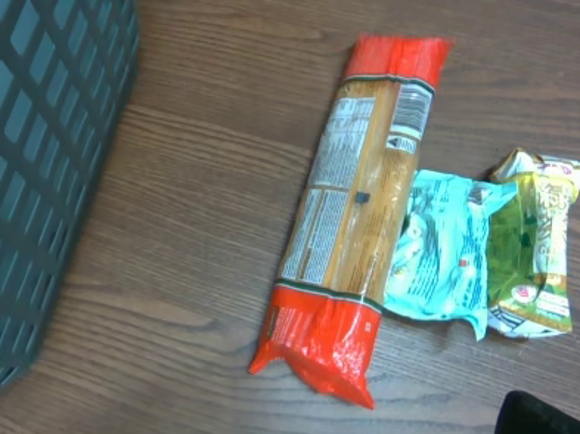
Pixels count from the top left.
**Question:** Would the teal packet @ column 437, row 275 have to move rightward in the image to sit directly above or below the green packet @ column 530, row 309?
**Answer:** Yes.

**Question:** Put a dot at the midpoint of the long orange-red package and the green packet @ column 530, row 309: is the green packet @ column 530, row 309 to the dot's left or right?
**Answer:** Right.

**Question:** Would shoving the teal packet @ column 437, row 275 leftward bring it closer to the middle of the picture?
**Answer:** Yes.

